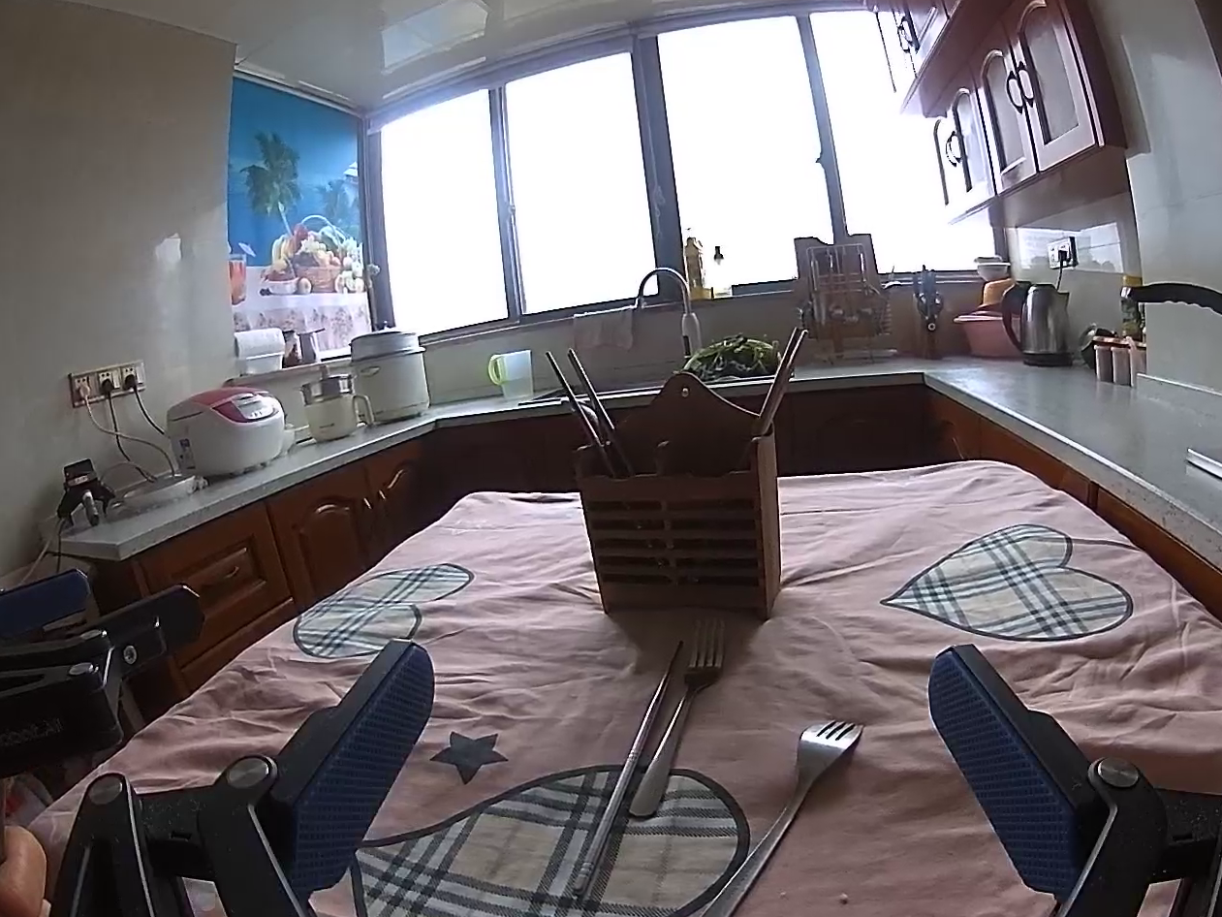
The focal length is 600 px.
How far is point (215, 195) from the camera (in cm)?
133.4
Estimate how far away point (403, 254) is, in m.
2.418
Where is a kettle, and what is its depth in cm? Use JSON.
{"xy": [1039, 307], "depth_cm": 135.1}
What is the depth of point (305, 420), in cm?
160.6
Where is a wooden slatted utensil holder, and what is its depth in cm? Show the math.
Position in the image: (689, 531)
Endpoints: (672, 378), (683, 607)
Apparent span = √((683 - 672)² + (607 - 378)²) = 229 px
Actual span ≈ 18.8 cm
Depth = focal length · actual span / apparent span = 600 · 18.8 / 229 = 49.3 cm
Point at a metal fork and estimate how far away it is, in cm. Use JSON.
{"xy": [823, 745], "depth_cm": 27.8}
